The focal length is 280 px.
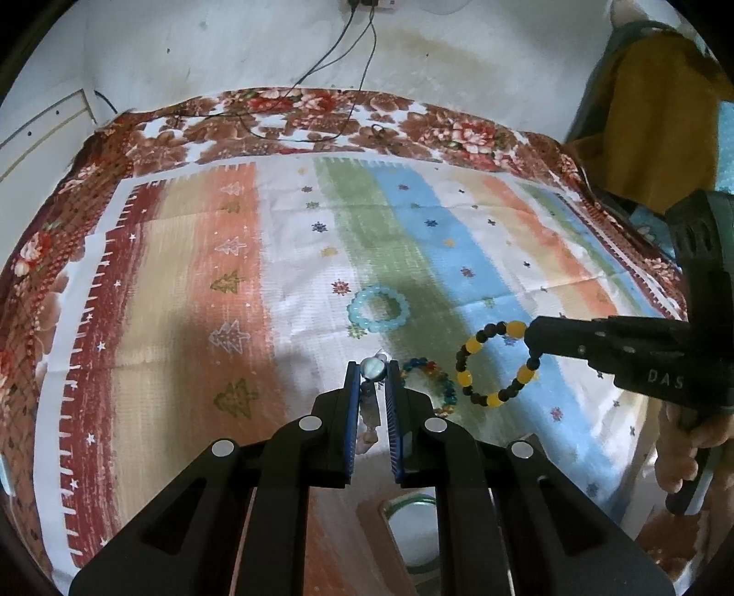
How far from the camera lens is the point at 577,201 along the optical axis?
843mm

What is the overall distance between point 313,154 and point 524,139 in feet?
2.912

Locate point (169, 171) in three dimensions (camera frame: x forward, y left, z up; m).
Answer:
(0.423, 0.415, 0.270)

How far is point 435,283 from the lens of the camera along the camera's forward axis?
36.8cm

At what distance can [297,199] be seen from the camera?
423 millimetres

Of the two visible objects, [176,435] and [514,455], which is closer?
[514,455]

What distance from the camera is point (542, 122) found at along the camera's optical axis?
38.43 inches

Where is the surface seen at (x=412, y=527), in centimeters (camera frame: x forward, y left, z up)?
(17.5, -3.4, -18.5)

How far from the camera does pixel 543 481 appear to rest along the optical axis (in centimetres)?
4.9

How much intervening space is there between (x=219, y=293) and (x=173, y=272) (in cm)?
8.2

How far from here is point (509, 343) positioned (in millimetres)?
328

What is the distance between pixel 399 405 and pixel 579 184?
130.8 cm

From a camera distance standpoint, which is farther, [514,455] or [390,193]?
[390,193]

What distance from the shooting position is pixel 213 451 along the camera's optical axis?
62 millimetres

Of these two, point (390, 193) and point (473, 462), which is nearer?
point (473, 462)

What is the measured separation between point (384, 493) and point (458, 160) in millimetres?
817

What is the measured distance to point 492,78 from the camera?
78.4 cm
